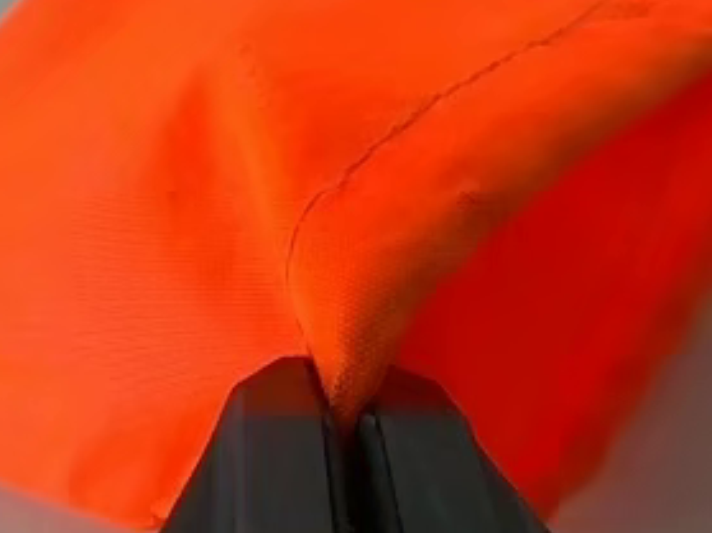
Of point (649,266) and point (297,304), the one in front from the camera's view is point (297,304).
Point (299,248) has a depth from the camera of 10.0cm.
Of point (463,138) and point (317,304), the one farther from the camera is point (463,138).
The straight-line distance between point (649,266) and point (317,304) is 6.0cm.
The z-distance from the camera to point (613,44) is 13.4cm.
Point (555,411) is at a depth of 12.5cm.
